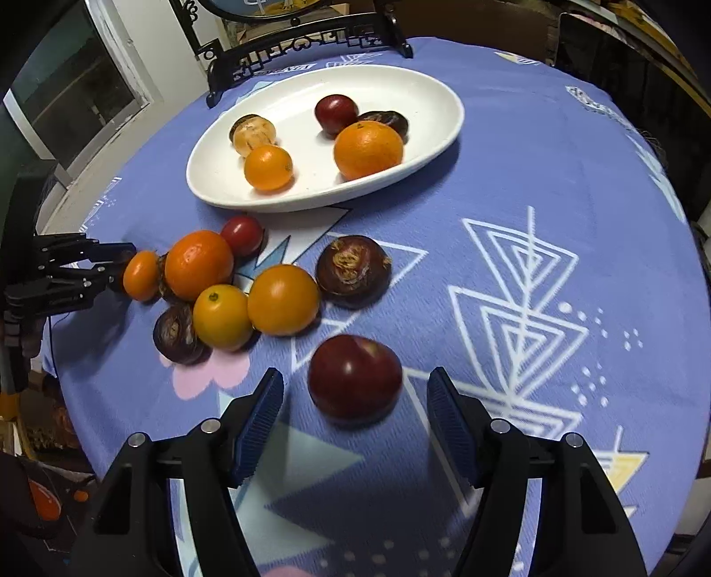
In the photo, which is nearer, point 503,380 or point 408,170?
point 503,380

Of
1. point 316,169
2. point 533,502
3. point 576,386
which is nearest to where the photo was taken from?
point 533,502

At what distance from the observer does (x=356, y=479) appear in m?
0.11

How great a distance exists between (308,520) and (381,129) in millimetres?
224

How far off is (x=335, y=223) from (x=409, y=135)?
4.26 inches

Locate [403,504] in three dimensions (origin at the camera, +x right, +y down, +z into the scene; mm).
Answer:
(22, 95, 102)

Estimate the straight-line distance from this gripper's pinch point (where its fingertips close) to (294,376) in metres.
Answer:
0.04

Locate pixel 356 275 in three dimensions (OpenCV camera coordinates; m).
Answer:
(0.000, -0.013, 0.136)

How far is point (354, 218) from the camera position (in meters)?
0.18

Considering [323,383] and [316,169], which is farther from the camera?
[316,169]

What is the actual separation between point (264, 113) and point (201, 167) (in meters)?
0.11

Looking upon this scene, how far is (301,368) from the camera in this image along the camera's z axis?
140mm

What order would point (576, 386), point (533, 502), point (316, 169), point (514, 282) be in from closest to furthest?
1. point (533, 502)
2. point (576, 386)
3. point (514, 282)
4. point (316, 169)

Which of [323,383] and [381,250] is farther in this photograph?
[381,250]

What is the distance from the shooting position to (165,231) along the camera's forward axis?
21.2 cm

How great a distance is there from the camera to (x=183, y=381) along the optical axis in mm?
145

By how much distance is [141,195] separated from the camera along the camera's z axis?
0.857 feet

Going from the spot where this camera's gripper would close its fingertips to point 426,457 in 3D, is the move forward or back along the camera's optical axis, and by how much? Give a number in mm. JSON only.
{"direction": "back", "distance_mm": 19}

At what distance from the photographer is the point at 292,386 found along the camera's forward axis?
13.6 centimetres

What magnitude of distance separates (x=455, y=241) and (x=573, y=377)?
0.11m

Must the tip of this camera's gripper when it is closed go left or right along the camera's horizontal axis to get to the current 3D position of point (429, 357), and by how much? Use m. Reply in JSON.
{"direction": "right", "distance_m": 0.035}

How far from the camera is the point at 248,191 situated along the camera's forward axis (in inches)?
7.81

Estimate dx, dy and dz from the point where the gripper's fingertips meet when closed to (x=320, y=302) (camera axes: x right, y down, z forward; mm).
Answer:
(-22, -36, 25)

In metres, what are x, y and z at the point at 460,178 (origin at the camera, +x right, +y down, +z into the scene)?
(0.077, -0.092, 0.179)

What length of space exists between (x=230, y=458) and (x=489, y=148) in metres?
0.27

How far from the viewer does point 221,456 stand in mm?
64

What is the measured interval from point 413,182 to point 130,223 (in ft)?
1.05
